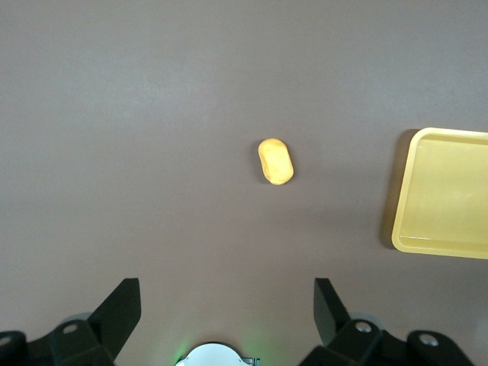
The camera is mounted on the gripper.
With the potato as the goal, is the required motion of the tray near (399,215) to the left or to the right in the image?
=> left
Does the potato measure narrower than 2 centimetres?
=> no
